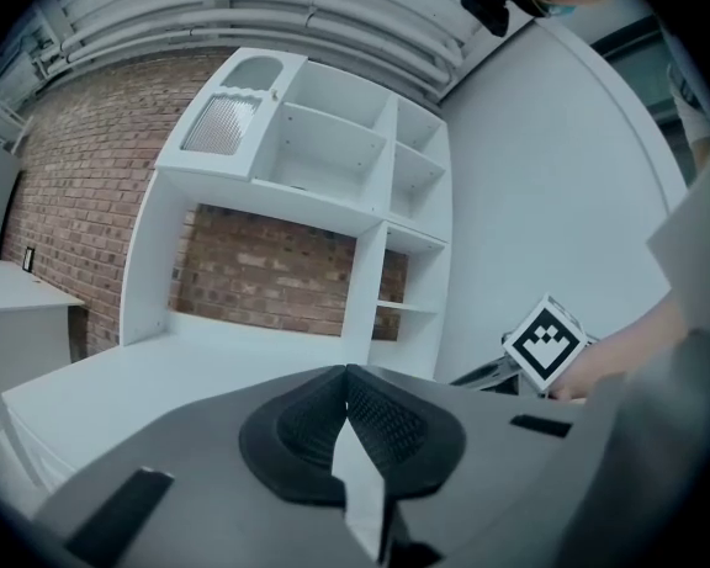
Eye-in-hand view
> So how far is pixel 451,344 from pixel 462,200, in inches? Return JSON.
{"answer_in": 34}
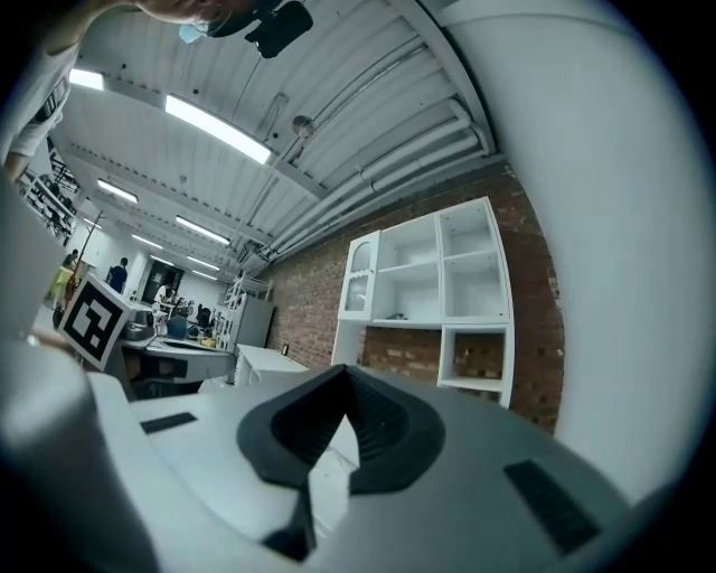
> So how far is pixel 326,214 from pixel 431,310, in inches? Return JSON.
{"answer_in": 66}
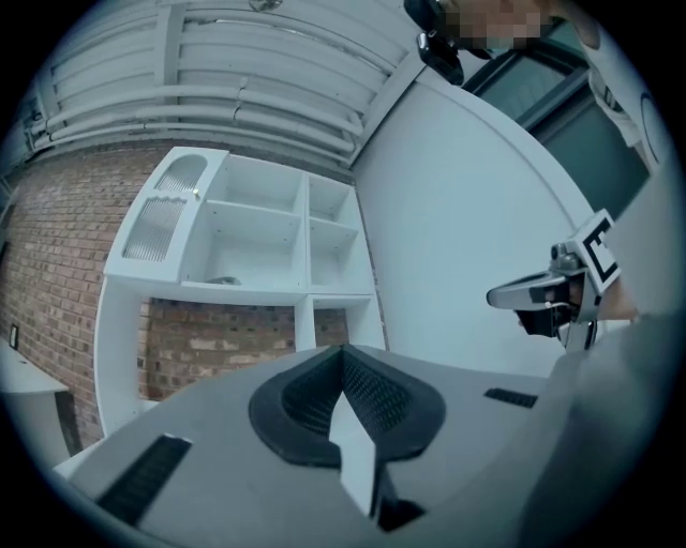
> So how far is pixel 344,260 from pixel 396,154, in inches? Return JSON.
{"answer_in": 39}
